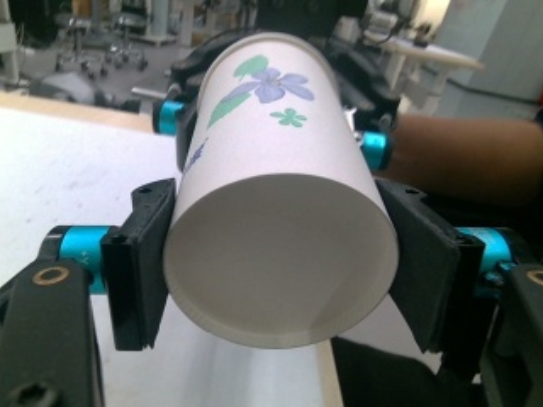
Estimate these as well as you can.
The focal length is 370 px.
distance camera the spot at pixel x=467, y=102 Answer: 397.4 centimeters
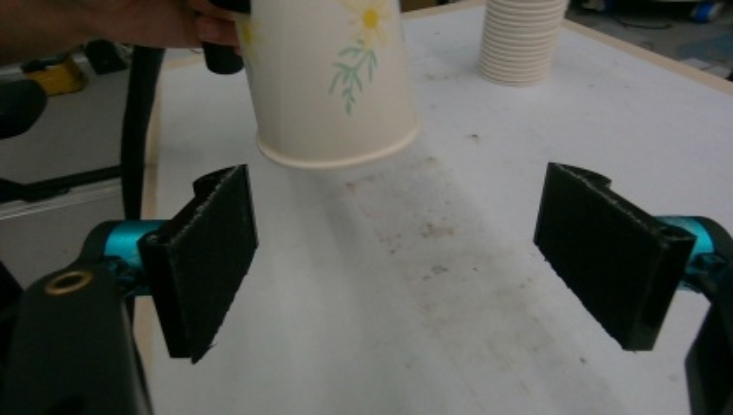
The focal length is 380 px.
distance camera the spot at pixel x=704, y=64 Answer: 177.1 centimeters
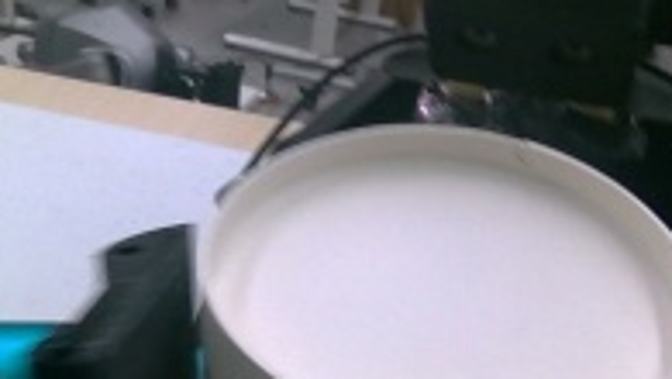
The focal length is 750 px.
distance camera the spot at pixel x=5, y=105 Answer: 52.4 centimeters
